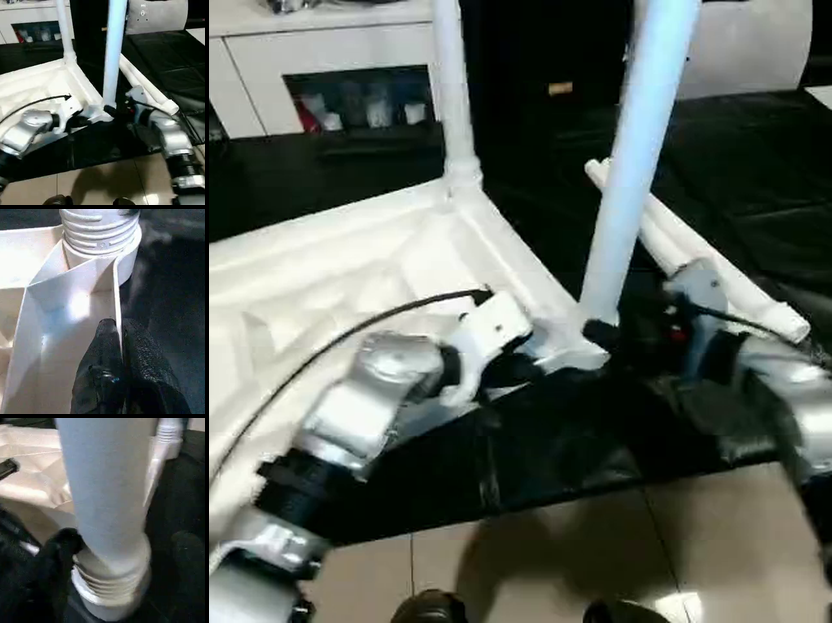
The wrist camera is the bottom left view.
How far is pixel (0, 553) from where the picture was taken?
About 22.2 centimeters
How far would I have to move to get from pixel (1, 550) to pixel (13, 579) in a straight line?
About 5.4 centimeters
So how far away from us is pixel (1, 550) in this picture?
About 22.5 centimeters
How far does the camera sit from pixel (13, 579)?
About 19.3 centimeters
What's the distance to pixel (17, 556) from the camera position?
About 21.6 centimeters
